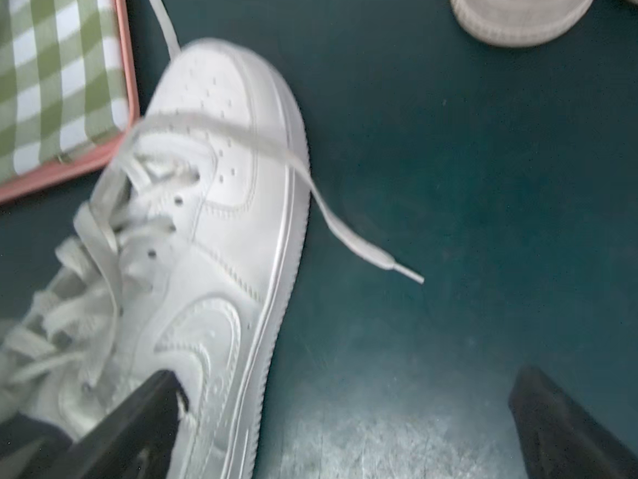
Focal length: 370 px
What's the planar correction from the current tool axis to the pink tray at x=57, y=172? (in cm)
left 21.2, then down 2.9
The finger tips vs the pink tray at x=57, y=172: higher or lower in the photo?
lower
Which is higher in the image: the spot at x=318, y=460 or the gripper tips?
the gripper tips
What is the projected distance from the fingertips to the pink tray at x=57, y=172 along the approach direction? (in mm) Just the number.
189
